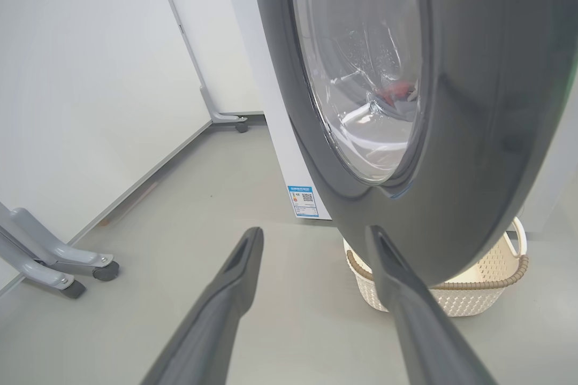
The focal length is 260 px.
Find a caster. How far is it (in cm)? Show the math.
Position in the image: (104, 273)
Edge pixels: (95, 277), (118, 267)
Size in the image = √((118 - 95)² + (277 - 267)²) = 25 px
Real size ≈ 6.5 cm
Depth = focal length × real size / size in the image = 260 × 6.5 / 25 = 67.6 cm
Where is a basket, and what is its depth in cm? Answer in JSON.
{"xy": [466, 294], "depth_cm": 39.2}
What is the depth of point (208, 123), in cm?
130.3
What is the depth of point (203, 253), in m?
0.713
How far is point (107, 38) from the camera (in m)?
0.794
